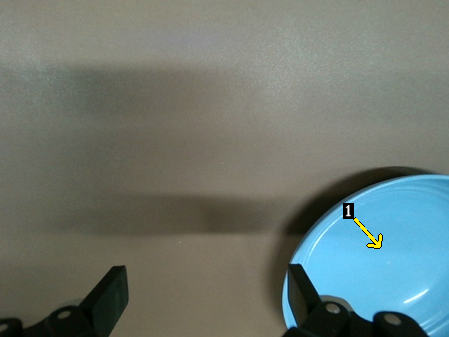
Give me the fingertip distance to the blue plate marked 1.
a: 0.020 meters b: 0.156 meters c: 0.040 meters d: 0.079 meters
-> b
